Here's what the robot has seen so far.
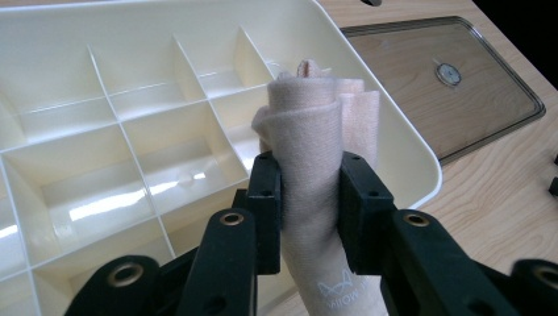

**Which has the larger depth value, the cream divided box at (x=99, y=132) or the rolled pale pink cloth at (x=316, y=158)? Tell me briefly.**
Looks like the cream divided box.

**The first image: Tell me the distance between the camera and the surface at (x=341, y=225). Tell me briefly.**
Looks like 9.0 cm.

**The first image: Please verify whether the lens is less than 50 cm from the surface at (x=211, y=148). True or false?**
True.

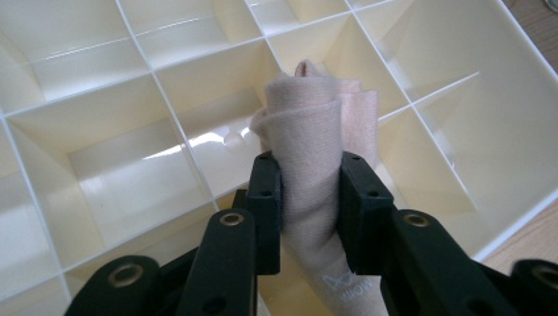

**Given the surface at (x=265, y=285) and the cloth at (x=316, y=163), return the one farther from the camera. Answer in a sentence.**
That would be the surface at (x=265, y=285).

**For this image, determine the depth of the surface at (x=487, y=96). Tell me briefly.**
Looks like 17.1 cm.

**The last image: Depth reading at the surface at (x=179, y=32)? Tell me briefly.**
Around 18.5 cm.

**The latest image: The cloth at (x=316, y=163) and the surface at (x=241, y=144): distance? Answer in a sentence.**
That's roughly 9.5 cm.

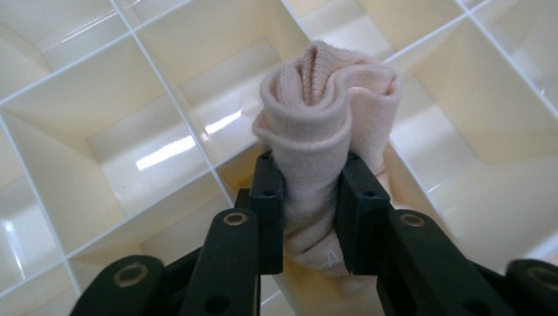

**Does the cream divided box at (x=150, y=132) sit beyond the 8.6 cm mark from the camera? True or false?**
True.

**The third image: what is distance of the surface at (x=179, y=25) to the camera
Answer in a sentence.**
It's about 11.9 cm away.

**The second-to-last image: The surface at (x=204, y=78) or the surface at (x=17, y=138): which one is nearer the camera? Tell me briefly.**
The surface at (x=17, y=138), I think.

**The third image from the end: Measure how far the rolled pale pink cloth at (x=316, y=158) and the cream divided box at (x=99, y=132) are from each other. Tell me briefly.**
Estimated: 14.3 cm.

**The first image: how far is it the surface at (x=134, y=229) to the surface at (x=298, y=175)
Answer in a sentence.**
The distance is about 11.0 cm.

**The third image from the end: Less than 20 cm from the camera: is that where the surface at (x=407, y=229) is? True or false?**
True.

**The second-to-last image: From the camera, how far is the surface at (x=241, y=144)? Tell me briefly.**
About 17.4 cm from the camera.

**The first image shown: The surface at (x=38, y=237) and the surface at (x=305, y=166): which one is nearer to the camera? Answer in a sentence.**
The nearer one is the surface at (x=305, y=166).

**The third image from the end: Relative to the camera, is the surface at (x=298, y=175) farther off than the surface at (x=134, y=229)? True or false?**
False.

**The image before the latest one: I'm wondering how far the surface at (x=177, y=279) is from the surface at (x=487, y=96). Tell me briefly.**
Roughly 19.5 cm.

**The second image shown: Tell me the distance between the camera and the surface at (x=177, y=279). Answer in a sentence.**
It's 6.5 cm away.

